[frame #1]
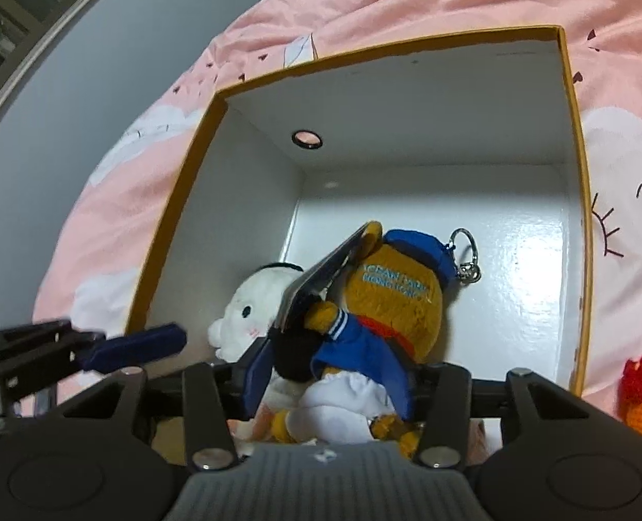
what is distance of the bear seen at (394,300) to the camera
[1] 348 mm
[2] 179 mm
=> [2]
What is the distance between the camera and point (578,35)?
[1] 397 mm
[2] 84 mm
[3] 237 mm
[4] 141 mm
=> [3]
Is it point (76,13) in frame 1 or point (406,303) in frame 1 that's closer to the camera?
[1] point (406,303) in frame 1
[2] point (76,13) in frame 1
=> [1]
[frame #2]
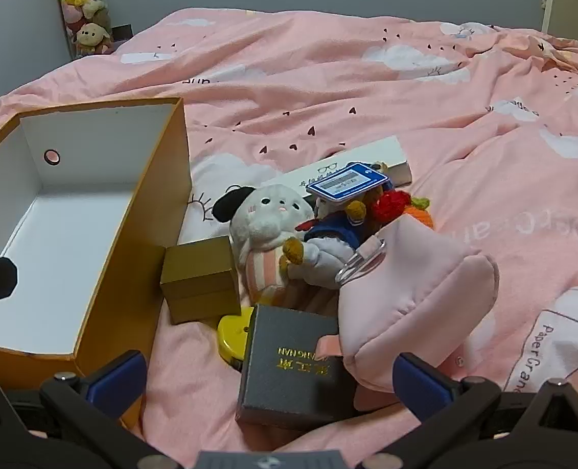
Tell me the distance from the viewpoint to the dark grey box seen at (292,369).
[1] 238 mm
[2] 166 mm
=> [1]
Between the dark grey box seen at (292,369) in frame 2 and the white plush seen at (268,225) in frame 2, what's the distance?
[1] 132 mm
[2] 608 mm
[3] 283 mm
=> [1]
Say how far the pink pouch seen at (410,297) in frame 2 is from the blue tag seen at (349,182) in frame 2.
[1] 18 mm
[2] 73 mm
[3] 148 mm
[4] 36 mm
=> [3]
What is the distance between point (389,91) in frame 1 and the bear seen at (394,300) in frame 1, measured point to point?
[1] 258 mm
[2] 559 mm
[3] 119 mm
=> [3]
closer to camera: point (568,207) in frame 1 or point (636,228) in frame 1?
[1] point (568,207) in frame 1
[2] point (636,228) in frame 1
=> [2]
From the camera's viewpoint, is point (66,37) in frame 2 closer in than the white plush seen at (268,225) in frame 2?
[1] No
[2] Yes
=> [1]
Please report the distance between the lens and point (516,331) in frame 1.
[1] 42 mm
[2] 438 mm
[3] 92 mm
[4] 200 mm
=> [4]
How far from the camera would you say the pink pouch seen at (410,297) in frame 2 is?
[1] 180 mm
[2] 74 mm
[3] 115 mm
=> [1]
